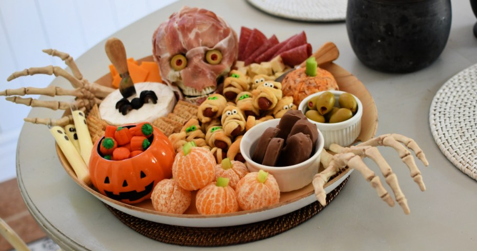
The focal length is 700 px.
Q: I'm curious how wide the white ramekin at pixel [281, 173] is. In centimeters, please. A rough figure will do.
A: 10 centimetres.
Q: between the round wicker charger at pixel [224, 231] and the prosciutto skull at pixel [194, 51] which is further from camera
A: The prosciutto skull.
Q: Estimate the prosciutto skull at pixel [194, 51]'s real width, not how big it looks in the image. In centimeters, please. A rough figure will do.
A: 13 centimetres.
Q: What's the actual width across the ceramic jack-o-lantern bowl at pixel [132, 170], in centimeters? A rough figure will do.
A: 11 centimetres.
